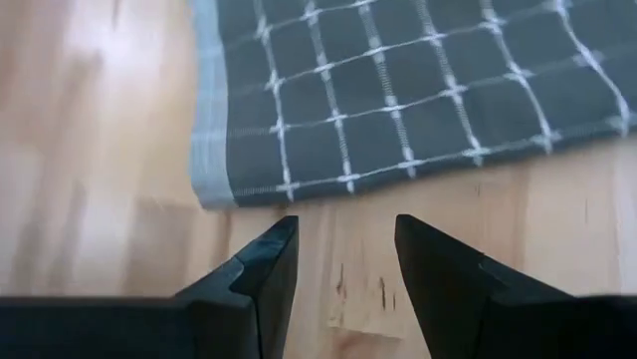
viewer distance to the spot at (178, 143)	0.202 meters
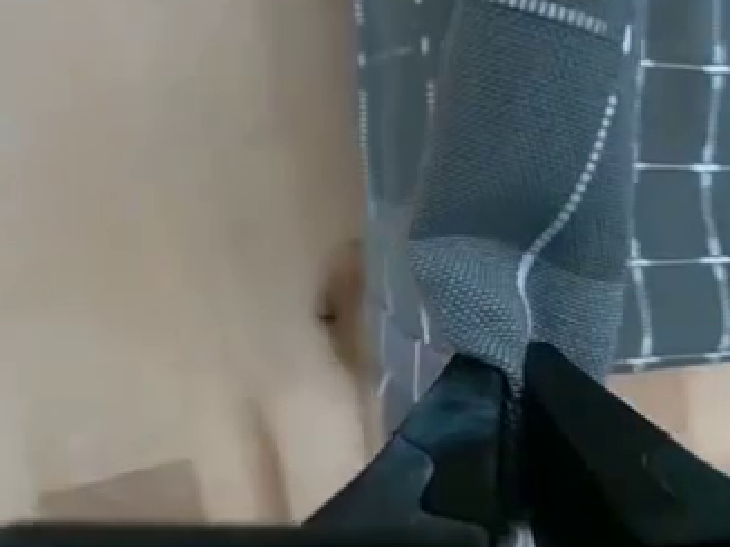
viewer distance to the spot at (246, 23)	0.203 meters
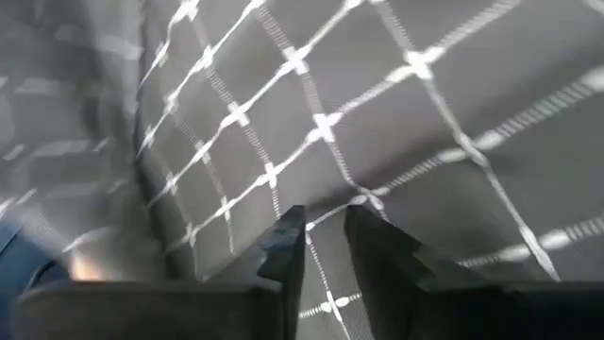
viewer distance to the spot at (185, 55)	0.130 meters
